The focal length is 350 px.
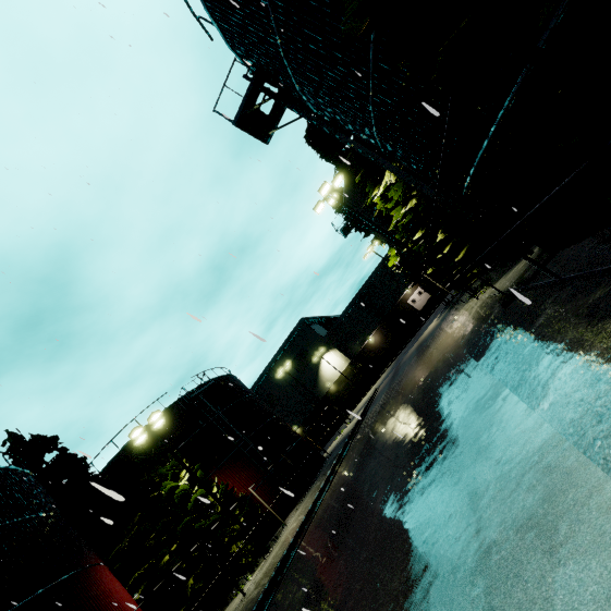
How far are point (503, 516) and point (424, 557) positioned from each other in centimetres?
142

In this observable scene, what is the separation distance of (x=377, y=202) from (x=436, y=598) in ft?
63.0

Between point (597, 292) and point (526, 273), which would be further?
point (526, 273)

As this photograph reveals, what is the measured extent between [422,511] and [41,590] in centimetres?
1504

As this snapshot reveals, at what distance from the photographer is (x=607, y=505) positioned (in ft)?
8.61

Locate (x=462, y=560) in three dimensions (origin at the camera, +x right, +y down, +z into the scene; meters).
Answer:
(1.70, 2.76, 3.67)

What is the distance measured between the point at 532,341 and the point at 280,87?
1206 centimetres

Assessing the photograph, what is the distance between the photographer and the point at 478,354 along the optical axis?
9.51 meters

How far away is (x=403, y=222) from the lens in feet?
69.3

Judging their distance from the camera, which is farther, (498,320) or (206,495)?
(206,495)

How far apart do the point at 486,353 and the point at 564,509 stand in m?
6.35

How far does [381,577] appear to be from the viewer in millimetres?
5025

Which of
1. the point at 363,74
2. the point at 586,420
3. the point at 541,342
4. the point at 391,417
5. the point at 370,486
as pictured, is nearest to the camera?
the point at 586,420

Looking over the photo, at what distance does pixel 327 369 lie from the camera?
57334 millimetres

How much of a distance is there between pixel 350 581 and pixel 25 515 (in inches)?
625

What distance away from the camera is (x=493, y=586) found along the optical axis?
3.01 m

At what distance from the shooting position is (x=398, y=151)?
11.0 m

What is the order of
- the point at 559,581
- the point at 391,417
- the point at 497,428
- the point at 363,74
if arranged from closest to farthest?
the point at 559,581
the point at 497,428
the point at 363,74
the point at 391,417

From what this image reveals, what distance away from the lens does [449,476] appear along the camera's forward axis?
552 cm

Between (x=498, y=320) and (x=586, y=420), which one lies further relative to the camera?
(x=498, y=320)

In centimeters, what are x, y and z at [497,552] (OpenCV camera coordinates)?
(186, 239, 329)

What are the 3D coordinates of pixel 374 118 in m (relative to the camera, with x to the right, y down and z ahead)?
(1.90, -5.12, 9.82)

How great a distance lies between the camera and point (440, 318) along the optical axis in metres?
31.8
